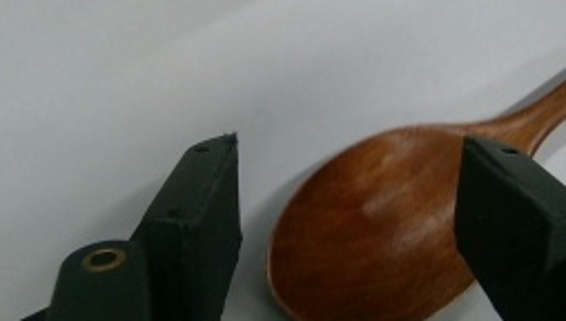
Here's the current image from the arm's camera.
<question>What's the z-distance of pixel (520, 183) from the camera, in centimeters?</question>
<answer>7.4 centimeters</answer>
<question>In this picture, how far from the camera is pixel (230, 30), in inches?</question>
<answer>5.8 inches</answer>
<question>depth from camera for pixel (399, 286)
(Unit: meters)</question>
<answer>0.098 meters</answer>
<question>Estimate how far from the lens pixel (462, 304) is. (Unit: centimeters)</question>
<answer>10.4 centimeters</answer>
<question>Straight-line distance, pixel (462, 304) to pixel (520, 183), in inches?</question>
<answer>1.6 inches</answer>
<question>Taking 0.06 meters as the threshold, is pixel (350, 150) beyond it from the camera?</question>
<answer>yes</answer>
